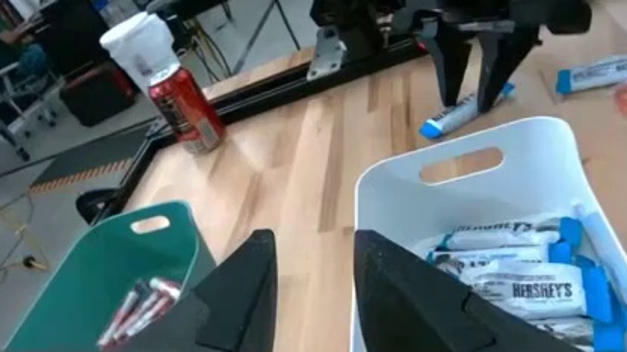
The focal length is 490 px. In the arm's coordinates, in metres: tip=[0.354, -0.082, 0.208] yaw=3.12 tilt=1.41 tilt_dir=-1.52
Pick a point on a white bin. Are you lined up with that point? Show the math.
White bin: at (494, 176)
Spot straight below the gripper: below the picture
Offset right in the picture ~ 0.088 m
Offset up in the picture ~ 0.203 m
Picture right, in the arm's axes = (cos(yaw), sin(yaw)) = (cos(3.12), sin(3.12)) = (-1.000, 0.022)
Picture up, in the arm's axes = (-sin(yaw), cos(yaw)) = (-0.022, -1.000)
Move = offset right * picture right + offset up * picture up = 0.088 * (-1.000, 0.022) + 0.203 * (-0.022, -1.000) = (-0.092, -0.201) m
Goal = tip + move = (0.354, -0.082) + (-0.092, -0.201) = (0.262, -0.283) m
Length of the move = sqrt((-0.092)**2 + (-0.201)**2) = 0.221 m
Lined up (within 0.02 m)? 0.221 >= 0.02, so no
